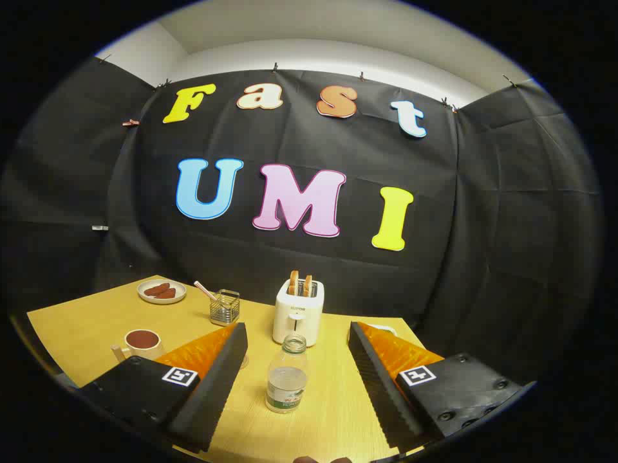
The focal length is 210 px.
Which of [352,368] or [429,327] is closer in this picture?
[352,368]

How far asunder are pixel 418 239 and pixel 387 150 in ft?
1.582

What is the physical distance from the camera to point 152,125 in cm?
85.8

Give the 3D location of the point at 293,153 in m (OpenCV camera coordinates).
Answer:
(-0.063, -0.390, 0.857)

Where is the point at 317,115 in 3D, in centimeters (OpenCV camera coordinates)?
(4.3, -63.4, 86.1)

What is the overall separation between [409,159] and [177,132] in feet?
3.941

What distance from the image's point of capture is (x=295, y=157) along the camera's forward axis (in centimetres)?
85.6

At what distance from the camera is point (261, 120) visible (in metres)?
0.858

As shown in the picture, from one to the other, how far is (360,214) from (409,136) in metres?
0.548

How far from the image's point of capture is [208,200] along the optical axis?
0.849 metres

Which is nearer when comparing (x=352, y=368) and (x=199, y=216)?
(x=352, y=368)

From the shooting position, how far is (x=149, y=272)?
87.8cm

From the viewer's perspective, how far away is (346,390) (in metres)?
0.308

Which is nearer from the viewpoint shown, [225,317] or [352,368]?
[352,368]

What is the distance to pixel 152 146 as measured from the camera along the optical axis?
858 millimetres

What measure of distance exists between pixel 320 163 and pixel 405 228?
1.586ft

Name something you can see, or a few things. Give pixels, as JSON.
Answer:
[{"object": "small clear plastic bottle", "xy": [287, 379]}, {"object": "light wooden worktop", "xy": [76, 321]}]

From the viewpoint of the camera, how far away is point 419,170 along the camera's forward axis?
0.861 meters
